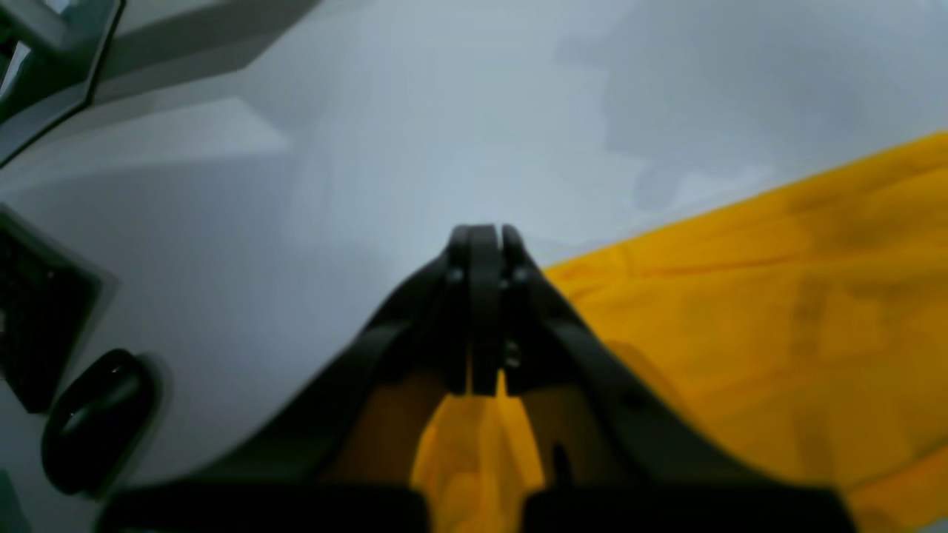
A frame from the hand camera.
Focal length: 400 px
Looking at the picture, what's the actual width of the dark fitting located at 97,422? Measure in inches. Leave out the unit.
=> 2.7
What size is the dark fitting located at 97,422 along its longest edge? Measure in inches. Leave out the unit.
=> 4.3
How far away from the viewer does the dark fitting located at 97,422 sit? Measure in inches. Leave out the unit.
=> 11.0
